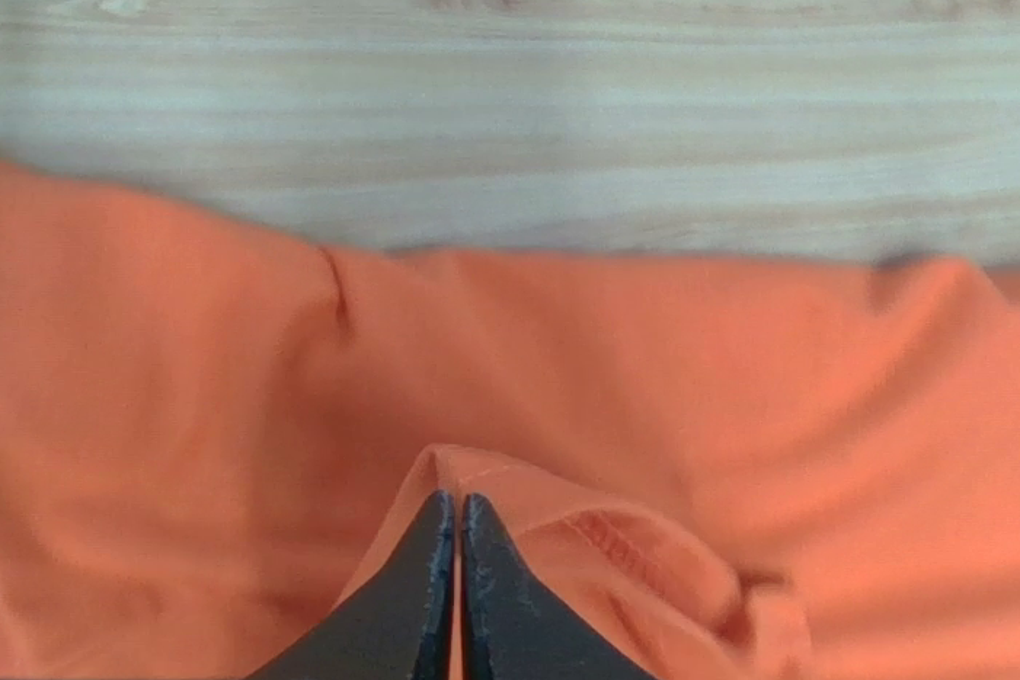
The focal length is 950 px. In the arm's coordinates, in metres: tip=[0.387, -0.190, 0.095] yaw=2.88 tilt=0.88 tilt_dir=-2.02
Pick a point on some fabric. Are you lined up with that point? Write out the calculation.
Fabric: pixel (943, 482)
Where the gripper would land, going straight down: (387, 473)
Offset right in the image ≈ 0.154 m
Offset up in the image ≈ -0.004 m
Image right, in the arm's axes = (cos(yaw), sin(yaw)) = (cos(2.88), sin(2.88)) = (-0.966, 0.259)
Image up, in the arm's axes = (-sin(yaw), cos(yaw)) = (-0.259, -0.966)
Move = offset right · image right + offset up · image up = 0.154 · (-0.966, 0.259) + (-0.004) · (-0.259, -0.966) = (-0.148, 0.044) m
Target = tip + move = (0.387, -0.190) + (-0.148, 0.044) = (0.239, -0.146) m
Distance to move = √((-0.148)² + 0.044²) = 0.154 m
Lined up (within 0.02 m)? 0.154 ≥ 0.02, so no
